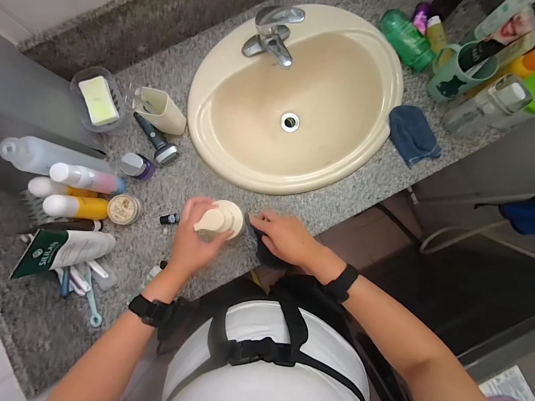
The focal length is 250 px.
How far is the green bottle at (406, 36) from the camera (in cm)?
60.6
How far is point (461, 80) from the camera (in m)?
0.527
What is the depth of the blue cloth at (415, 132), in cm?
60.1
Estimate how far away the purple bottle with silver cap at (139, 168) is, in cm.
57.5
